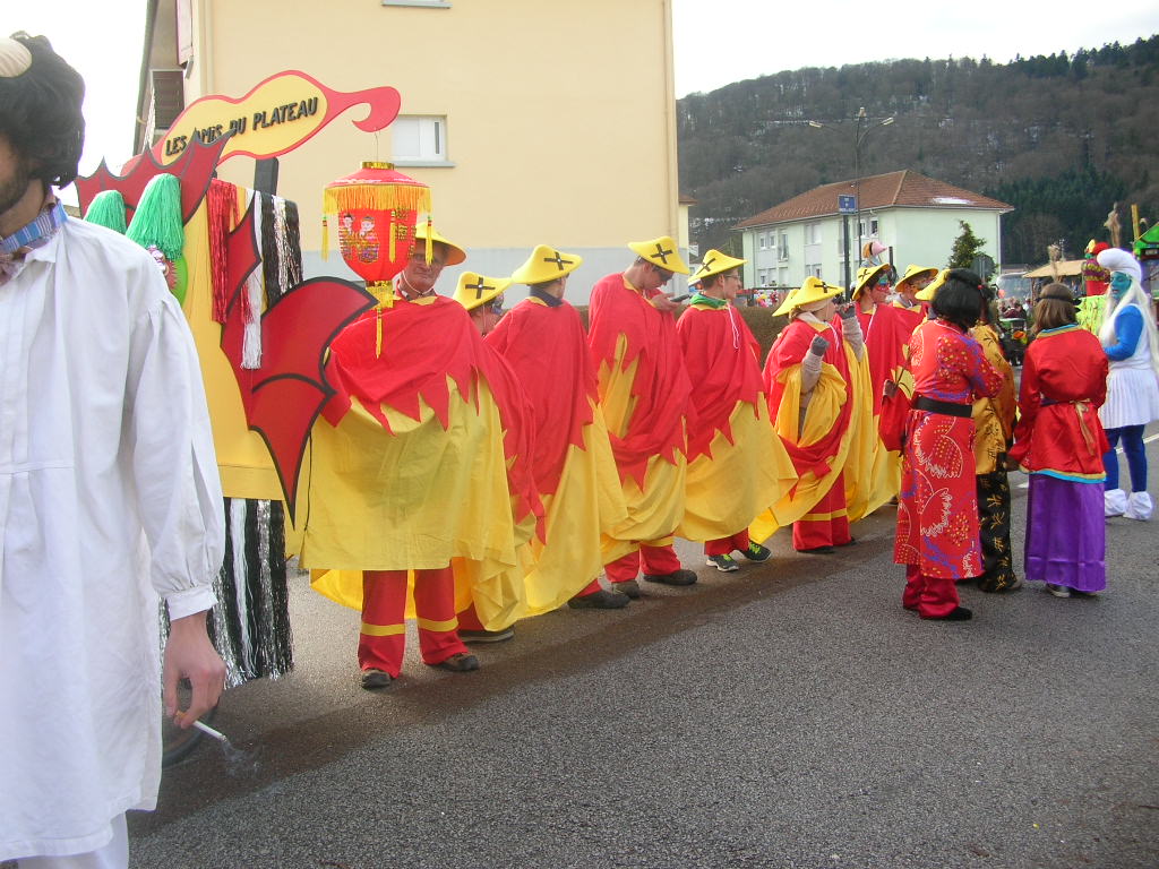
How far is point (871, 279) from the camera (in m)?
8.292
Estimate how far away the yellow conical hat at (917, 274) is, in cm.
897.2
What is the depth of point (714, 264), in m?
6.450
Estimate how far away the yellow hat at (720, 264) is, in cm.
652.0
